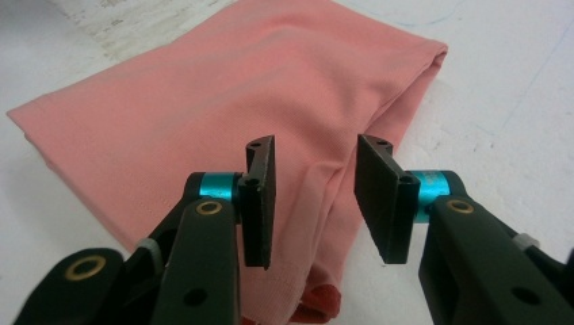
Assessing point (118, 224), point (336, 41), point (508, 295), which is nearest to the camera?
point (508, 295)

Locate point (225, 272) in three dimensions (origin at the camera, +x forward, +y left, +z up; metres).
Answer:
(0.053, 0.011, -0.020)

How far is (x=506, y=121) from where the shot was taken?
6.74 inches

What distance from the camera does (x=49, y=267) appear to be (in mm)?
127

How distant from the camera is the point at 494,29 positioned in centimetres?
21.3

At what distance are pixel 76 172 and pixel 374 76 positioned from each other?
0.156 meters

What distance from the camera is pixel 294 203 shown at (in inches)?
4.83

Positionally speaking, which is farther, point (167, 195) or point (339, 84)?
point (339, 84)

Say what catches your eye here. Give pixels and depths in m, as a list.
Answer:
- cloth (224, 102): 0.155 m

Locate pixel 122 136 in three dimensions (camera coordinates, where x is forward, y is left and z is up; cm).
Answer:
(14.0, 7.8, 1.3)

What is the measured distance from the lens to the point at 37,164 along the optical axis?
0.518 feet

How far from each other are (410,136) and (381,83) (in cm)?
3.5

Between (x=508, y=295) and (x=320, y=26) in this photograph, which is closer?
(x=508, y=295)

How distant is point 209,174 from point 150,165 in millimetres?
58

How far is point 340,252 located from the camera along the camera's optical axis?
0.124m

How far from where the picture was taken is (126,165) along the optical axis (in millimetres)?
131

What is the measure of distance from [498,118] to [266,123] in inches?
5.43

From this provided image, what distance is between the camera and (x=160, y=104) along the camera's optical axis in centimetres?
15.6
